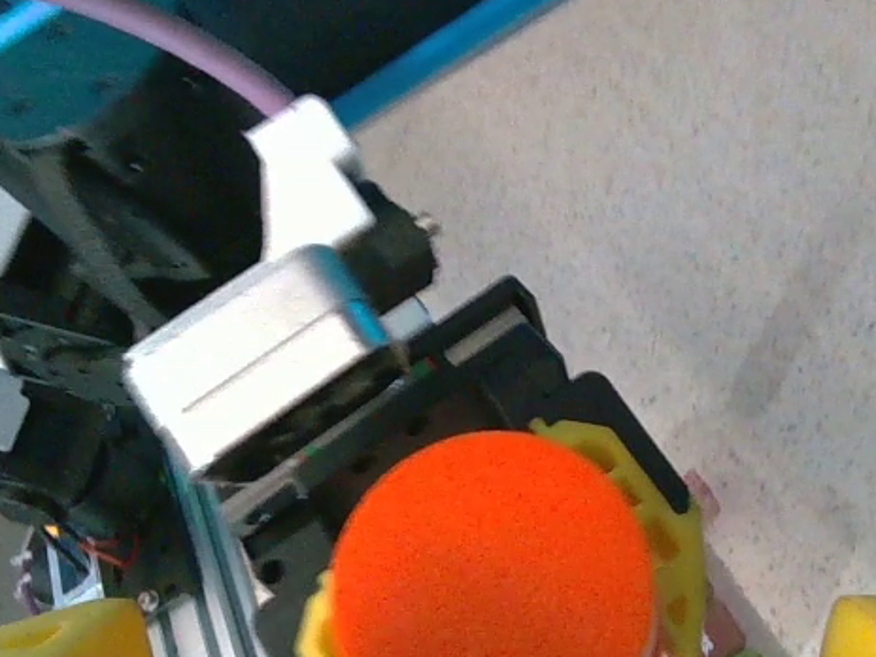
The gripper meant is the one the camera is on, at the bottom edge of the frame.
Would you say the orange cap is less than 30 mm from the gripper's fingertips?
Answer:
yes
